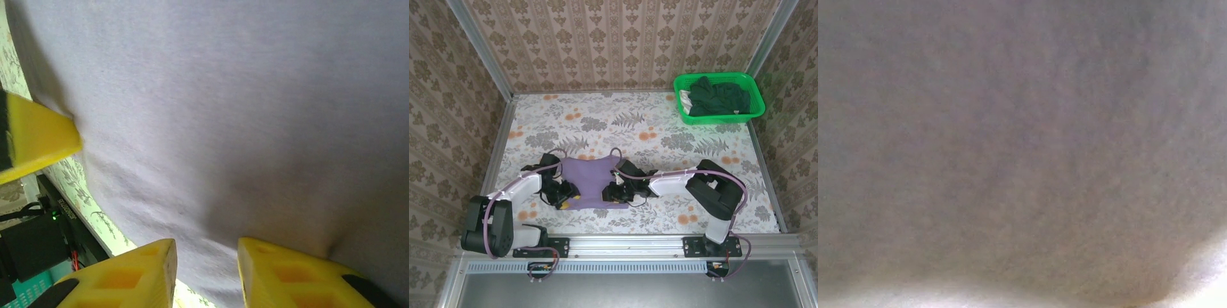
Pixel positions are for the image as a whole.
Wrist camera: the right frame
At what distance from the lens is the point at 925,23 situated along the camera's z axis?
59 millimetres

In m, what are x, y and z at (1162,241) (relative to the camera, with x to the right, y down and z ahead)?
(0.030, 0.019, 0.097)

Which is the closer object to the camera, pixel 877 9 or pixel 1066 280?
pixel 877 9

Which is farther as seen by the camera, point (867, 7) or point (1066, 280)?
point (1066, 280)

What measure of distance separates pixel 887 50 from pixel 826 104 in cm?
1.1

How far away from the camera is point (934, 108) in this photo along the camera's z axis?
0.214 feet

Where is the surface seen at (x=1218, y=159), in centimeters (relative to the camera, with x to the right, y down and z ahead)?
(3.8, 0.1, 8.9)

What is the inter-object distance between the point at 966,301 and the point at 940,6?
5.6 cm

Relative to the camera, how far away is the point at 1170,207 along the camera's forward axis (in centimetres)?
9.2

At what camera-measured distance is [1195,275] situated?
11.3 centimetres

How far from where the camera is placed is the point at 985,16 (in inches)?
2.41

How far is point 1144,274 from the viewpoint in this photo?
101mm

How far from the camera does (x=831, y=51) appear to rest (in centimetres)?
5.6

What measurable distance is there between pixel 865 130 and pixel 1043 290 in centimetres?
5.0

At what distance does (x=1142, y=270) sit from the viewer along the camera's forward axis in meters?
0.100

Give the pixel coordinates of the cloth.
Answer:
[973, 100]
